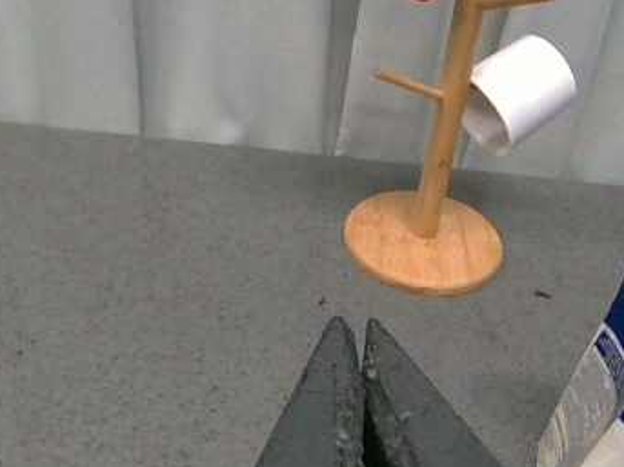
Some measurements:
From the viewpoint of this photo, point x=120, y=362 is 471 millimetres away.
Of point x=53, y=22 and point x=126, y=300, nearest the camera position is point x=126, y=300.
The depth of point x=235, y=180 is 667 millimetres.
